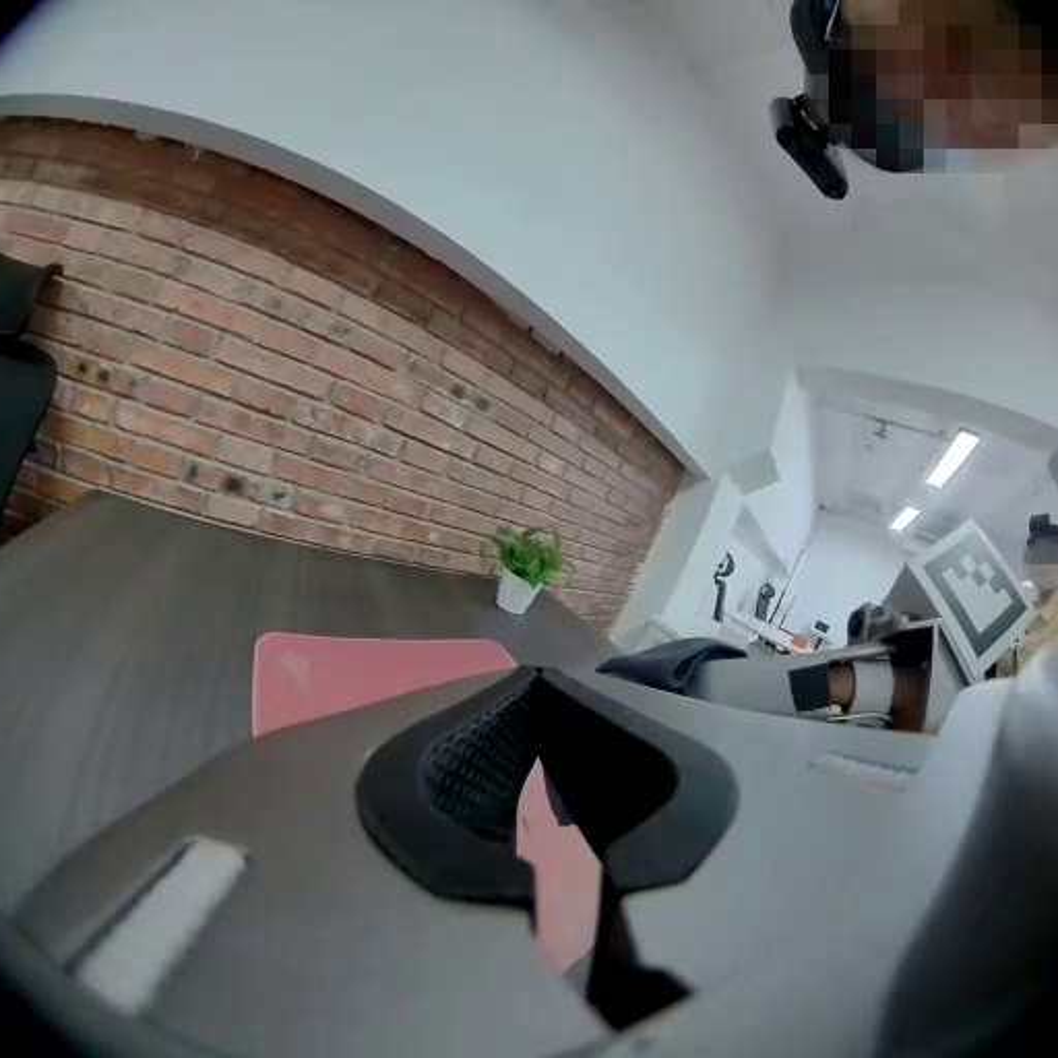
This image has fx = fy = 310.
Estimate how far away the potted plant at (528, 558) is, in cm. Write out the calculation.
Physical size ≈ 17.4 cm
Opposite edges: (526, 530), (531, 600)
Size in pixels = √((531 - 526)² + (600 - 530)²) = 70 px
Distance = focal length × physical size / size in pixels = 310 × 17.4 / 70 = 77.1 cm
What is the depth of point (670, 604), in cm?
132.9
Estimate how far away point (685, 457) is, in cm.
120.8
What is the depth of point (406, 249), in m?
0.51
